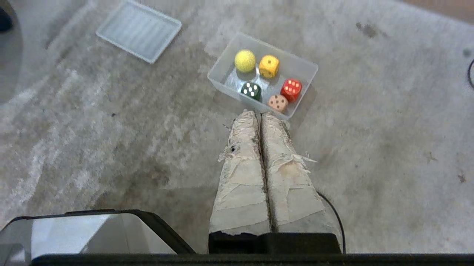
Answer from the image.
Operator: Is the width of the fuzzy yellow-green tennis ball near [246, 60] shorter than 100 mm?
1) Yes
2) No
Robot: 1
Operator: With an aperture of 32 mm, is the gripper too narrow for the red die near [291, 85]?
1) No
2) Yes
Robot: 2
